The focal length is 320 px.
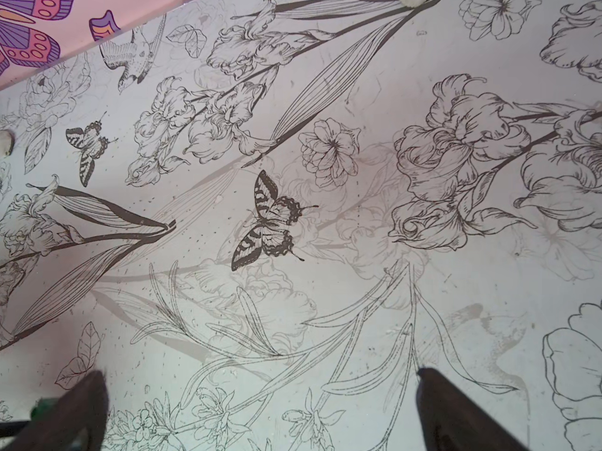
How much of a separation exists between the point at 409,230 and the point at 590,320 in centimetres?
11.3

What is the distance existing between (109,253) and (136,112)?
161 millimetres

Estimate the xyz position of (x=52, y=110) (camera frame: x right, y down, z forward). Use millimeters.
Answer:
(-351, -152, 398)

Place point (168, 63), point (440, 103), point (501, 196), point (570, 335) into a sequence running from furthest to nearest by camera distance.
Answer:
point (168, 63) → point (440, 103) → point (501, 196) → point (570, 335)

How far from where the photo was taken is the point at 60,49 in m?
0.436

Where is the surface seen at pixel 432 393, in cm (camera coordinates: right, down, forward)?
(3.5, 4.3, 9.5)

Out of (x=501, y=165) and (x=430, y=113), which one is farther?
(x=430, y=113)

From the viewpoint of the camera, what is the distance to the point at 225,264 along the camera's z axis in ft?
0.942

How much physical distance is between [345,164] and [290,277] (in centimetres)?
10.4

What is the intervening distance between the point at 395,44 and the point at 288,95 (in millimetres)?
106

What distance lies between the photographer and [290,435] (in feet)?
0.804

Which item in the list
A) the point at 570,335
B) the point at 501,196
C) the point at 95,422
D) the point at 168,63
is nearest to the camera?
the point at 95,422

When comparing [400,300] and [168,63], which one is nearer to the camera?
[400,300]

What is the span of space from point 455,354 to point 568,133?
16.7 cm

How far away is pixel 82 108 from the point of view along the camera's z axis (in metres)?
0.383

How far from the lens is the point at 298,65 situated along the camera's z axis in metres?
0.317

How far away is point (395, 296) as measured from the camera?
25.1cm

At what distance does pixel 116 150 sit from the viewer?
0.351m

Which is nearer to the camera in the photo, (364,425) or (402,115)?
(364,425)

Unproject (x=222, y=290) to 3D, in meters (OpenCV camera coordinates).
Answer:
(-0.072, 0.054, 0.282)

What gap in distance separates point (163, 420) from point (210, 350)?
0.225 feet

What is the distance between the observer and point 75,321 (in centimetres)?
31.1

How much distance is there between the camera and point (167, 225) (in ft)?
1.020
